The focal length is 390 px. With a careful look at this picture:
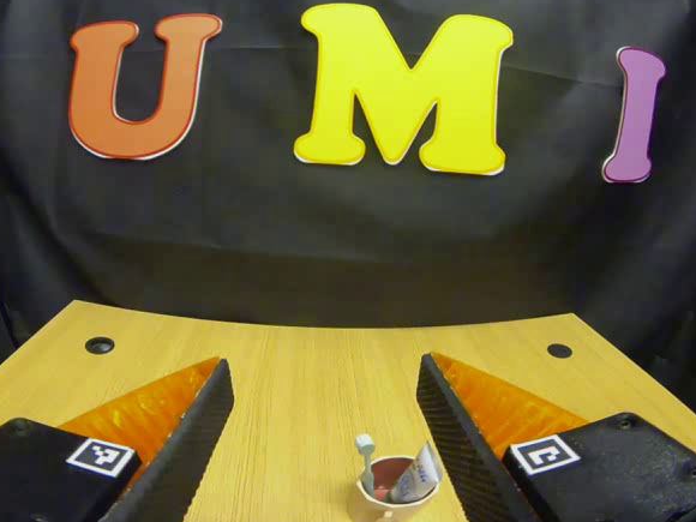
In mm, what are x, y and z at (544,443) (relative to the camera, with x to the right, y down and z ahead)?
(48, 54, 77)

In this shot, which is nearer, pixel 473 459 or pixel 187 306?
pixel 473 459

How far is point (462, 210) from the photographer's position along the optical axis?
0.649 m

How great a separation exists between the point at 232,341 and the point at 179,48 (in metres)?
0.583

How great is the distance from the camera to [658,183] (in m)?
0.613

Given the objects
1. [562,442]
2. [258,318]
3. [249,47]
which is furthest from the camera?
[258,318]

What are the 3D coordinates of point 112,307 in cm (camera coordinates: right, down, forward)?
(-46.7, 12.5, 66.5)

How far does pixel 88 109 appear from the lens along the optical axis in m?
0.539

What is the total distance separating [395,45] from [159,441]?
63.4cm

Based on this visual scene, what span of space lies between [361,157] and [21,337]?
91.6 cm

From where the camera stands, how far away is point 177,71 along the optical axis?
528mm

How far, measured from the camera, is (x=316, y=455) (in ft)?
1.339

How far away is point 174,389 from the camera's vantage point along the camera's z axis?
0.386ft

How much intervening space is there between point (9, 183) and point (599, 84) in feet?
3.969

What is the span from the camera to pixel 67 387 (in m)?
0.423

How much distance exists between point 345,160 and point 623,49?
0.636m

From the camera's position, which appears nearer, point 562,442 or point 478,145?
point 562,442

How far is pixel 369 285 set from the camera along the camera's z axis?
2.298ft

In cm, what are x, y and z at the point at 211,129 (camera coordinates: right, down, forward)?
(-22.7, -24.3, 57.0)

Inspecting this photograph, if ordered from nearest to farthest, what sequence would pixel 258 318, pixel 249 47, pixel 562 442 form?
1. pixel 562 442
2. pixel 249 47
3. pixel 258 318

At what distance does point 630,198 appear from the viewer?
25.03 inches

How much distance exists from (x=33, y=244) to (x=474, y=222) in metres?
0.900

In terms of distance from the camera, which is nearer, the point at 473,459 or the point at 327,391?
the point at 473,459
